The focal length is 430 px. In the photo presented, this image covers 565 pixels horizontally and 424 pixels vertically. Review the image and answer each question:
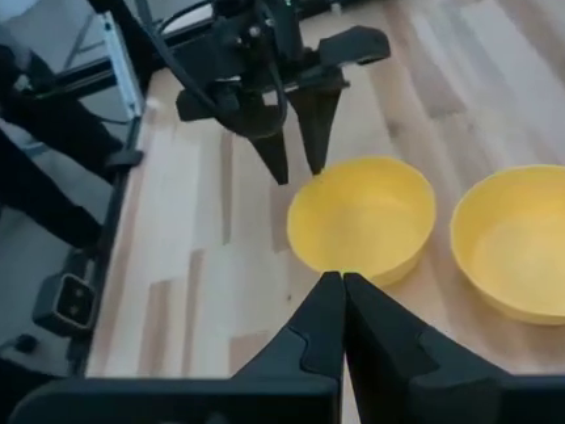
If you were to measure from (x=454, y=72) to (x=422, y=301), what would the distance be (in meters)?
0.276

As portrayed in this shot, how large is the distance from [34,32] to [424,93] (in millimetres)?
3855

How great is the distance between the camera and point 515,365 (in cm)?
27.8

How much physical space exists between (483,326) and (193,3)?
72.9 cm

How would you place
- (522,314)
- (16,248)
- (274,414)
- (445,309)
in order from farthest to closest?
(16,248) → (445,309) → (522,314) → (274,414)

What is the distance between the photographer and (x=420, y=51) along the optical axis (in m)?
0.507

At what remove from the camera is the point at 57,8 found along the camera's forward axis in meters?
3.606

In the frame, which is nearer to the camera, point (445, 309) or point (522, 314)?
point (522, 314)

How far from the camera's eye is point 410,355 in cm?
6.4

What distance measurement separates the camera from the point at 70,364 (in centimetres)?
40.1

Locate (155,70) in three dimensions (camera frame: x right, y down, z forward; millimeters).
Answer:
(-204, -228, 696)

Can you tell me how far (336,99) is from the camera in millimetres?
348

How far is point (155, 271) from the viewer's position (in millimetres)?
438

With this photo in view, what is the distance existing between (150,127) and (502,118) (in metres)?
0.446

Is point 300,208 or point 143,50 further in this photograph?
point 143,50

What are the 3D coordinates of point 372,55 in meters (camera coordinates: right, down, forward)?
(0.063, -0.108, 0.292)

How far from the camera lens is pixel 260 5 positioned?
30.6 cm

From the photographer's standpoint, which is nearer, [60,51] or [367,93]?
[367,93]

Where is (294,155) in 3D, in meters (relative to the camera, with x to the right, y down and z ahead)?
(0.014, -0.062, 0.472)

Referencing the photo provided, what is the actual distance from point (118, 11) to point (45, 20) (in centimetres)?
357.3

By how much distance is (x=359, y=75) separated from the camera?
1.699 feet

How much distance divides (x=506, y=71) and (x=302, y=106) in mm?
258

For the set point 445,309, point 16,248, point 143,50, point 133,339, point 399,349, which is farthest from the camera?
point 16,248
